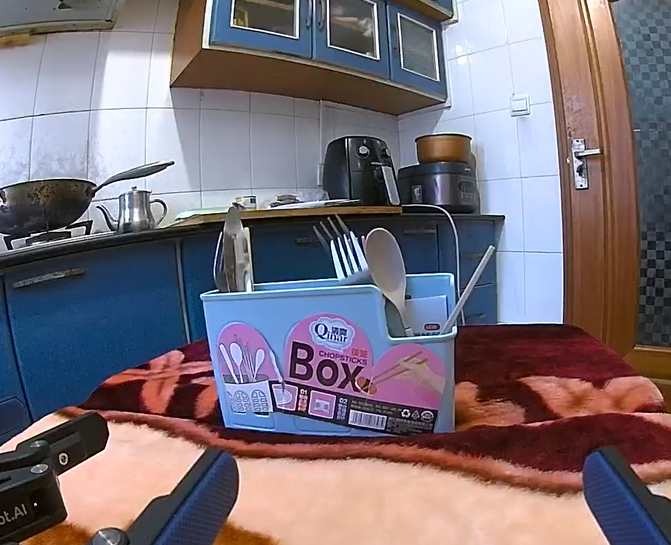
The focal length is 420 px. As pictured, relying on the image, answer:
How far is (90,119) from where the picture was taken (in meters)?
1.114

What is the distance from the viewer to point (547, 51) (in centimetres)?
127.6

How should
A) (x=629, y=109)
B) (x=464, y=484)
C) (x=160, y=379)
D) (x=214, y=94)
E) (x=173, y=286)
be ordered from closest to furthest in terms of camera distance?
(x=464, y=484), (x=160, y=379), (x=173, y=286), (x=629, y=109), (x=214, y=94)

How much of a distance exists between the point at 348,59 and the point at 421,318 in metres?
1.292

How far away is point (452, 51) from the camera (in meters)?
1.667

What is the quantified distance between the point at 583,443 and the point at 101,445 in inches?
10.79

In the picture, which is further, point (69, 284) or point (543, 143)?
point (543, 143)

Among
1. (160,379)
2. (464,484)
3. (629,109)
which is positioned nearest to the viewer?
(464,484)

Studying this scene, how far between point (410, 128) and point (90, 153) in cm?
138.9

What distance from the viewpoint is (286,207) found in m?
1.209

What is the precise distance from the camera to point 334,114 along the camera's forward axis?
1.714m

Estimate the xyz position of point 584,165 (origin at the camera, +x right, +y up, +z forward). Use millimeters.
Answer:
(822, 395, 1222)

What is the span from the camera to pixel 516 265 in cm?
156.4

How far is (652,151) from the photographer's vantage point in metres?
1.057

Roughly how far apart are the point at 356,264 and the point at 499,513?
20.0 cm

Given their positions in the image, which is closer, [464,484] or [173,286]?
[464,484]

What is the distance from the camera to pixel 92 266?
0.717m

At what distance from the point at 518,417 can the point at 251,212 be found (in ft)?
2.370

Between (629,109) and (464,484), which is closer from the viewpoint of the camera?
(464,484)

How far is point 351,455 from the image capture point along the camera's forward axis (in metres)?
0.251

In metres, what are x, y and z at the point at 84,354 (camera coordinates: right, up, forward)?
(-0.495, -0.137, 0.703)

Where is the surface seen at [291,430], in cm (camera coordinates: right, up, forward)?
(-3.5, -11.6, 29.9)

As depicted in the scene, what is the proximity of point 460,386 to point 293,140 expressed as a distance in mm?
1414
